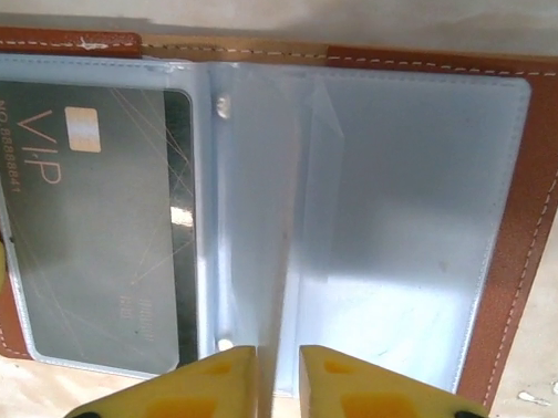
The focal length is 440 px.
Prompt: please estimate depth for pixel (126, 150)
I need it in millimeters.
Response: 106 mm.

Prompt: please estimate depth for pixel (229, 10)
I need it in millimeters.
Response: 101 mm.

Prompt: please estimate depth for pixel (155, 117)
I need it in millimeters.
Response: 103 mm.

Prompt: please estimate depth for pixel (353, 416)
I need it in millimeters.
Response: 71 mm.

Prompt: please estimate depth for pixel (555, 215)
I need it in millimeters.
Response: 110 mm.

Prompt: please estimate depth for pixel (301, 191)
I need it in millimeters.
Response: 111 mm.

